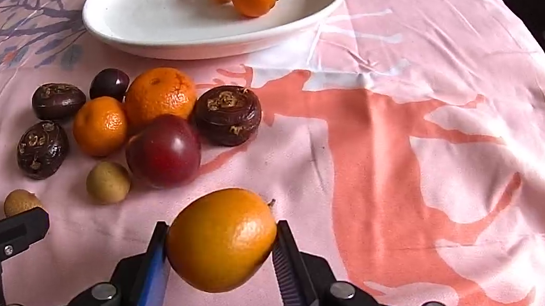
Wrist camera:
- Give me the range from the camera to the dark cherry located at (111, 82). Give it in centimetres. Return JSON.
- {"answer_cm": 20.5}
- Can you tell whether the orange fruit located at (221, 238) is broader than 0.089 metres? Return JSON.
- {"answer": false}
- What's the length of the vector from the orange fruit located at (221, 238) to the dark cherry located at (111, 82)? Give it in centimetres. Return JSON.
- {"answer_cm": 14.9}
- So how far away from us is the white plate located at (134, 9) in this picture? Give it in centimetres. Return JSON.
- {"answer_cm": 30.3}
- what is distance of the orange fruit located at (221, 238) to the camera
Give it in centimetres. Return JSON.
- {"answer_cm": 9.9}
